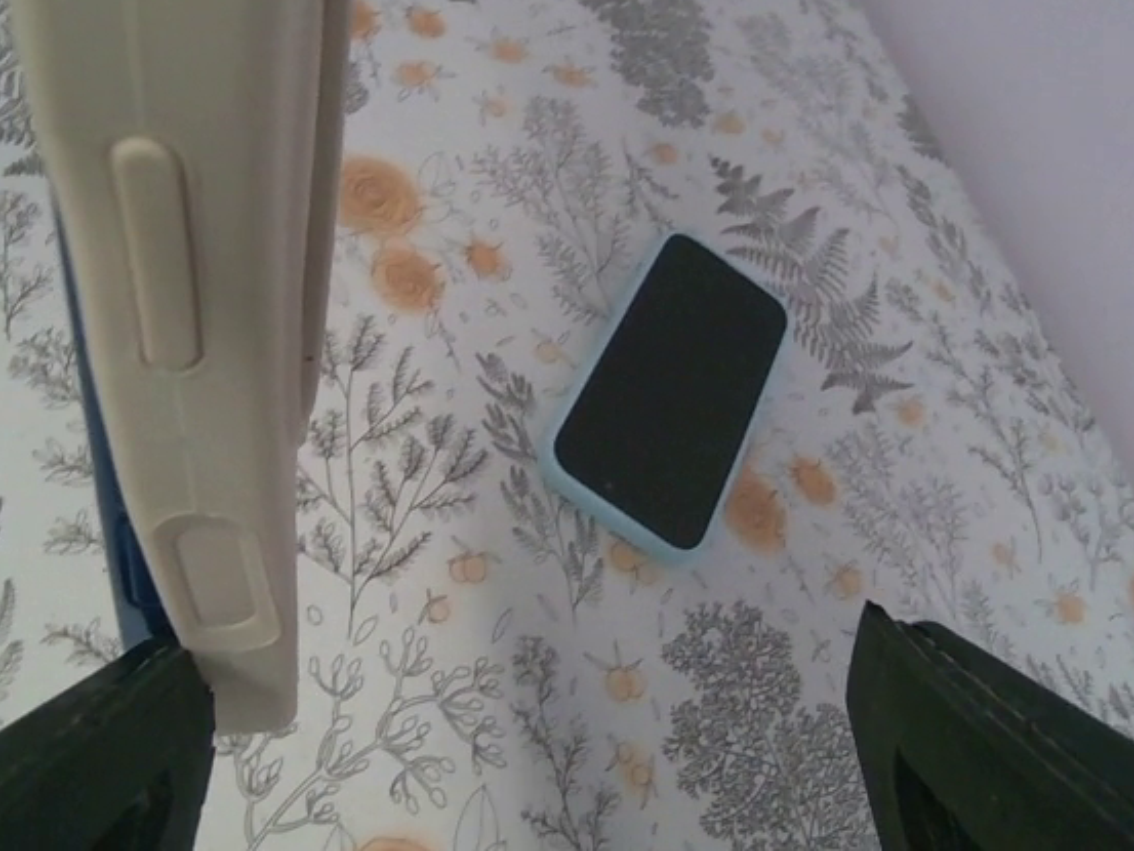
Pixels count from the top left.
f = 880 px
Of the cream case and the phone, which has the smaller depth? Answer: cream case
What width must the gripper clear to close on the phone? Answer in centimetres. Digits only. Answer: 7.3
